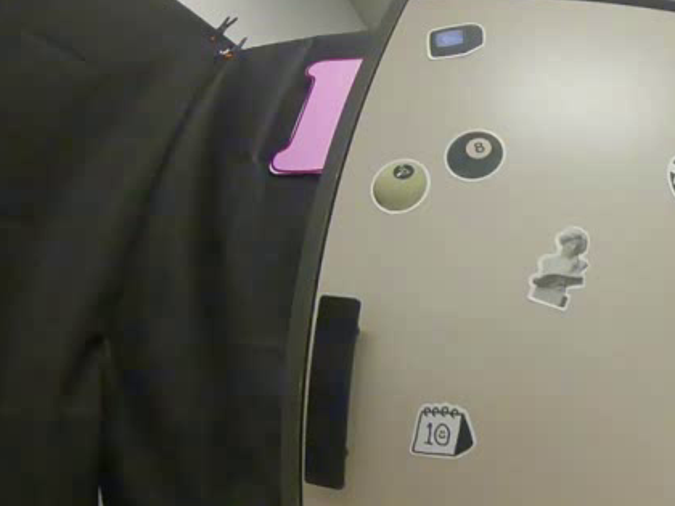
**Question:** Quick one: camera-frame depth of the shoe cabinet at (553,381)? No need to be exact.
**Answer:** Approximately 32 cm.

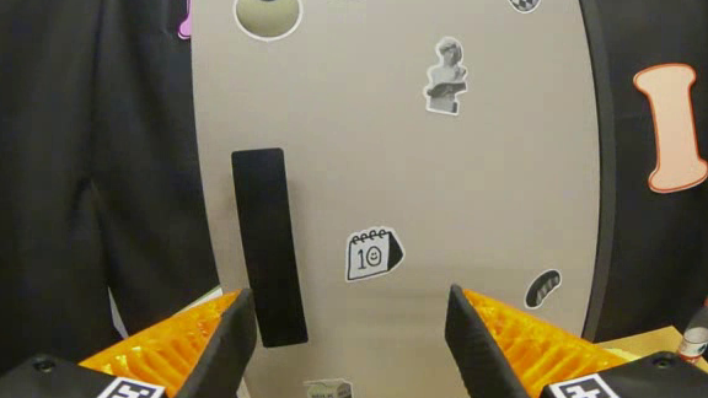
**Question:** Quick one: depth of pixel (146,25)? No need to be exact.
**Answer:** Approximately 79 cm.

